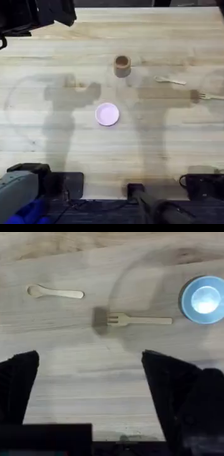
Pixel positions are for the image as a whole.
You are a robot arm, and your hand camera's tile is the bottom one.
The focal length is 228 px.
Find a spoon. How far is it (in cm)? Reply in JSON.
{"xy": [55, 292], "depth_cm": 42.4}
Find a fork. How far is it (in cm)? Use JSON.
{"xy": [138, 320], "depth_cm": 40.9}
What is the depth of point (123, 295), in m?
0.41
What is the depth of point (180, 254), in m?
0.38
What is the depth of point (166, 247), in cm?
37.7
